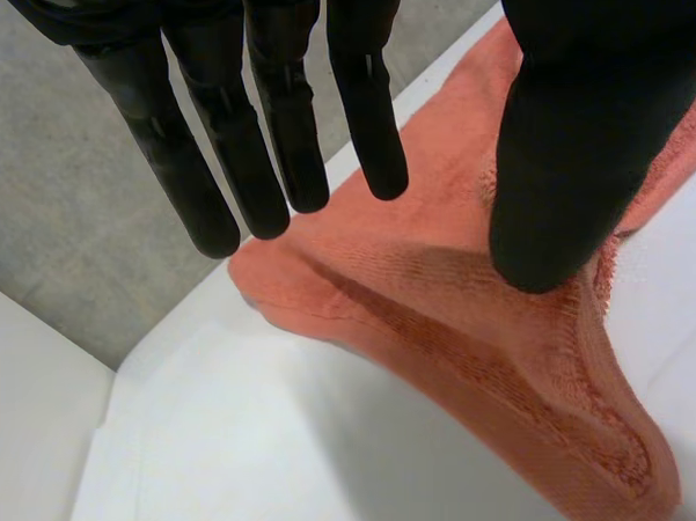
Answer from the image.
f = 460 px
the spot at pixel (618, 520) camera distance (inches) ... 5
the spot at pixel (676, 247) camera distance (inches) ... 7
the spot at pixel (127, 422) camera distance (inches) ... 16
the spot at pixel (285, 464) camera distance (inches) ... 9
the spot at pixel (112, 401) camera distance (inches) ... 20
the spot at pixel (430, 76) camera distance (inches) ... 24
